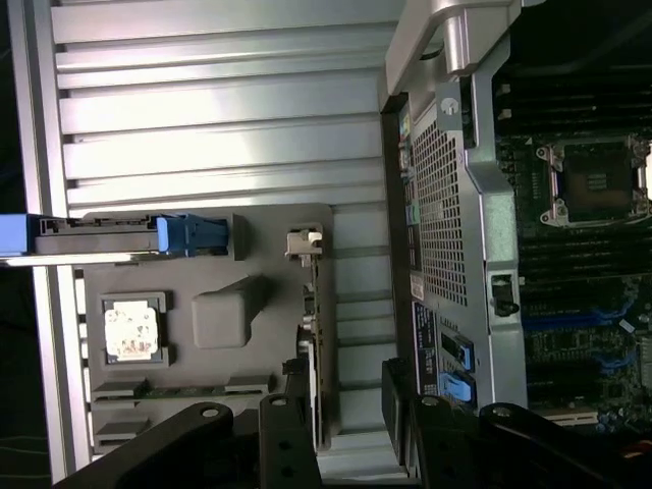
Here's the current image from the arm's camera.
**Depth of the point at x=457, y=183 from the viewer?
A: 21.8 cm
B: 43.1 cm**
A

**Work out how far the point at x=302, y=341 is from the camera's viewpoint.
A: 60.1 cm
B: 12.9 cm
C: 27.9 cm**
C

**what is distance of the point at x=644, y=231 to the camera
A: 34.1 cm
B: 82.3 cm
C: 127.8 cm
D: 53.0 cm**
A

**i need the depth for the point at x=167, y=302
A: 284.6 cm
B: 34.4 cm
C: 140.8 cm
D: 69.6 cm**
B

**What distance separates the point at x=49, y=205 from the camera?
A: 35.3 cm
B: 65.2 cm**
A

